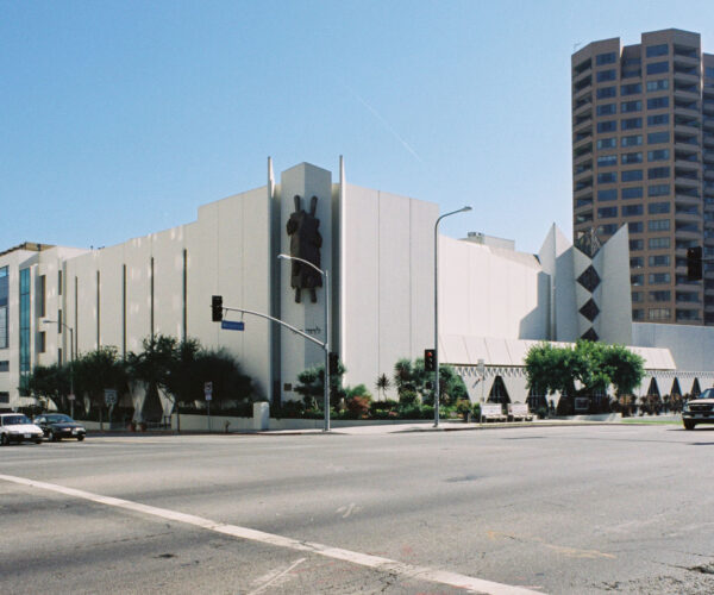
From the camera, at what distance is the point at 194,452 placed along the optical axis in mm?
20922

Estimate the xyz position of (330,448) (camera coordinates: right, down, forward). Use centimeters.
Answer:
(-84, 473, 2222)

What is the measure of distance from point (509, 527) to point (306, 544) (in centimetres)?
262

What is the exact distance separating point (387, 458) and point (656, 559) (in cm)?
1093

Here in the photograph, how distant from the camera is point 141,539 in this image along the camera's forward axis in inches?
326

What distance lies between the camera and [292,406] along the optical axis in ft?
155

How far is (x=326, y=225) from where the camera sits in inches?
1980

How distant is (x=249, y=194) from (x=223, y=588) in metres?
47.9

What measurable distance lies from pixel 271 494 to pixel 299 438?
65.0 feet

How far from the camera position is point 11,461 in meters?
19.1

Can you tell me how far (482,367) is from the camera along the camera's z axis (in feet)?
131

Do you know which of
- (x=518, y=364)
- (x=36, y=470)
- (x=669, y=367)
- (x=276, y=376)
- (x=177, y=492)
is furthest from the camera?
(x=669, y=367)

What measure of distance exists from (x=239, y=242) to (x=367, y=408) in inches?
662

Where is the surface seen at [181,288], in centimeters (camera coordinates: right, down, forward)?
(-1494, -76, 6019)

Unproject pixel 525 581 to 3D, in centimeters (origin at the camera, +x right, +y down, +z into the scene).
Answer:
(155, 261, 652)

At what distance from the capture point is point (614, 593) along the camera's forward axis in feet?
20.2

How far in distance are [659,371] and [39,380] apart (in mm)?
64229

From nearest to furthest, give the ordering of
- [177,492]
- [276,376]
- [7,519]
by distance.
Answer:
[7,519] → [177,492] → [276,376]

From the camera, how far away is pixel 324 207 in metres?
50.3

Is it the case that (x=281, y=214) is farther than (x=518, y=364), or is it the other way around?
(x=518, y=364)

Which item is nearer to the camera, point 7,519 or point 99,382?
point 7,519

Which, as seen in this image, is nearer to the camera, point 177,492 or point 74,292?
point 177,492

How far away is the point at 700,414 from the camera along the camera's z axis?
29453 mm
